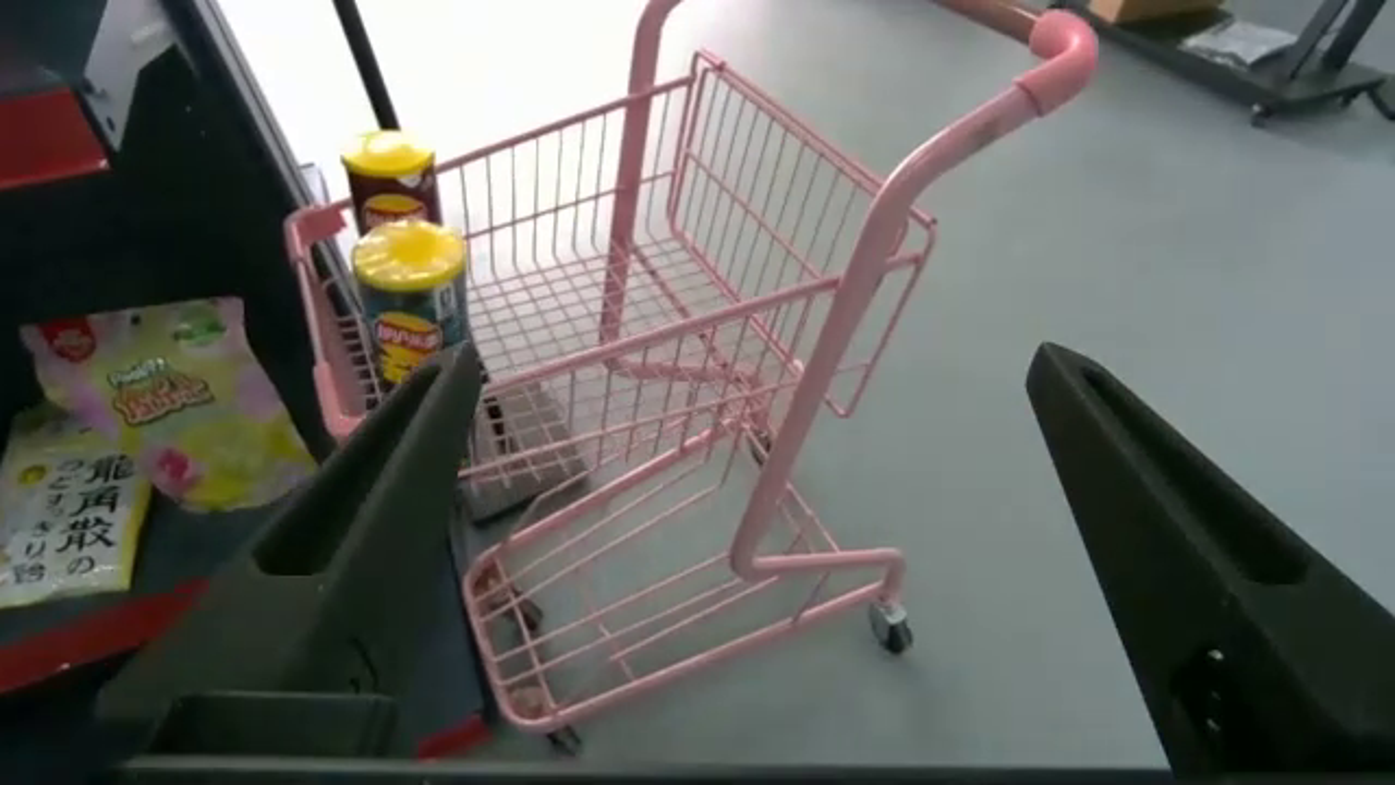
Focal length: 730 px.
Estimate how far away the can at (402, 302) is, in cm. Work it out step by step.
Actual size ≈ 6.4 cm
Opposite edges: (364, 311), (465, 289)
Size in the image = √((465 − 364)² + (311 − 289)²) = 103 px
Distance from the camera = focal length × actual size / size in the image = 730 × 6.4 / 103 = 45.4 cm
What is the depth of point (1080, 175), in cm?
206.3
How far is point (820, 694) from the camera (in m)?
1.086
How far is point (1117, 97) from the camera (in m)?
2.376
